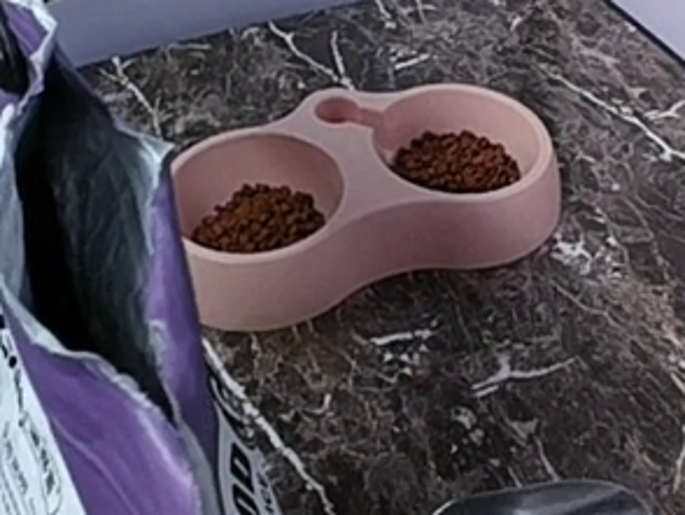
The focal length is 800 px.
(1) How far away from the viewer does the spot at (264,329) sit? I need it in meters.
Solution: Approximately 0.512 meters.
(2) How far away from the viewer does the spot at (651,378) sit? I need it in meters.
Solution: Approximately 0.476 meters.
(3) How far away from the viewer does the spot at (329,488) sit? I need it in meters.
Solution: Approximately 0.433 meters.
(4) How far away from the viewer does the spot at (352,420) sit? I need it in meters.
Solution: Approximately 0.465 meters.
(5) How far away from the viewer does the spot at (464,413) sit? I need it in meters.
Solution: Approximately 0.466 meters.
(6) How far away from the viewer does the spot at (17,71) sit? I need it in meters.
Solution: Approximately 0.204 meters.
